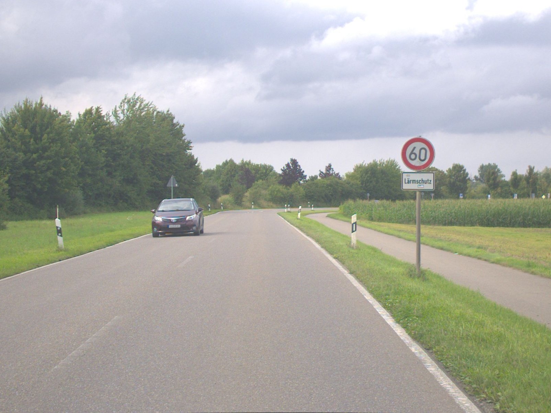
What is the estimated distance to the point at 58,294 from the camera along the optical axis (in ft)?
57.9

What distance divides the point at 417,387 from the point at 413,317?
4.35 meters

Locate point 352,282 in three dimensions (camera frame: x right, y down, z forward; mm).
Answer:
(1269, 1247, 19509)

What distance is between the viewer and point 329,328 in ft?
43.0

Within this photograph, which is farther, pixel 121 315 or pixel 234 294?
pixel 234 294

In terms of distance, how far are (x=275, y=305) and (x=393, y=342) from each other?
3.88 meters

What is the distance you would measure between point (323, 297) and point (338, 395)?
7956 mm

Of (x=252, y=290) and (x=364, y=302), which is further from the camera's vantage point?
(x=252, y=290)

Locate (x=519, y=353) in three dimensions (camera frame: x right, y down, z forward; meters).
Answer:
(2.28, 1.37, 11.02)

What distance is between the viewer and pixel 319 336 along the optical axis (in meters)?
12.2

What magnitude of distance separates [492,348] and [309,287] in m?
7.33

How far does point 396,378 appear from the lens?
9718mm

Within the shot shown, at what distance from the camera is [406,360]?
1061 cm

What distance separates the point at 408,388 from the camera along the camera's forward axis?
9238mm

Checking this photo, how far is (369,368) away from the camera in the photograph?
10.1 metres

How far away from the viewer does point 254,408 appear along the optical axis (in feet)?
27.0

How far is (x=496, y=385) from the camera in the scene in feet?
29.4

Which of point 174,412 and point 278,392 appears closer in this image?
point 174,412

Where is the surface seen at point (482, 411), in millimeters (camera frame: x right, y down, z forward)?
(1465, 1442, 8335)

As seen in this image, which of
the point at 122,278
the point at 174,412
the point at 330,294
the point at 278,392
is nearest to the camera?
the point at 174,412

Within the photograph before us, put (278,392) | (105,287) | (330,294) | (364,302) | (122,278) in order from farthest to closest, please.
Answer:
1. (122,278)
2. (105,287)
3. (330,294)
4. (364,302)
5. (278,392)

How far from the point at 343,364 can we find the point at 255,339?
6.12 feet

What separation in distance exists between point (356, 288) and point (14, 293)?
5.35 metres
